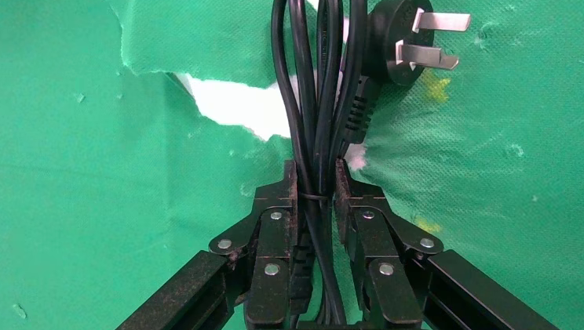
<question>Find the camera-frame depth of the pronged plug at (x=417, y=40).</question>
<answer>14 cm</answer>
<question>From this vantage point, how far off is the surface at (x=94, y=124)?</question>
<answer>22 cm</answer>
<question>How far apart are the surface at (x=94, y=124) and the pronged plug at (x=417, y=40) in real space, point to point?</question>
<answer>20 cm</answer>
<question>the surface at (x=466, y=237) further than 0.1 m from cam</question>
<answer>yes</answer>
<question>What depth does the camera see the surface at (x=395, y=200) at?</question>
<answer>17 cm</answer>
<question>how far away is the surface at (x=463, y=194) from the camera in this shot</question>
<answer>16 cm</answer>
